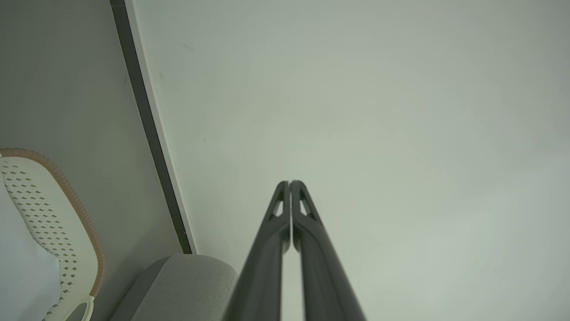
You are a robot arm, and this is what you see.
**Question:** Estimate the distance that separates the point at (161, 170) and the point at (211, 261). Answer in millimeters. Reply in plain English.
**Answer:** The point at (161, 170) and the point at (211, 261) are 377 millimeters apart.

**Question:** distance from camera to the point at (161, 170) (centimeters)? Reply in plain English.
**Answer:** The point at (161, 170) is at a depth of 79.7 centimeters.

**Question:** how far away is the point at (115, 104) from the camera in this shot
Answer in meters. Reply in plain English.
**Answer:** The point at (115, 104) lies at roughly 0.597 meters from the camera.

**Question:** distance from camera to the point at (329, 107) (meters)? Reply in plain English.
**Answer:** The range from the camera to the point at (329, 107) is 0.672 meters.

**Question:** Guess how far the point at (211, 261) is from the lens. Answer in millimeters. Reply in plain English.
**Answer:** The point at (211, 261) sits 706 millimeters from the camera.

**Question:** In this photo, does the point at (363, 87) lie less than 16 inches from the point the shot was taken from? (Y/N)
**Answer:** N

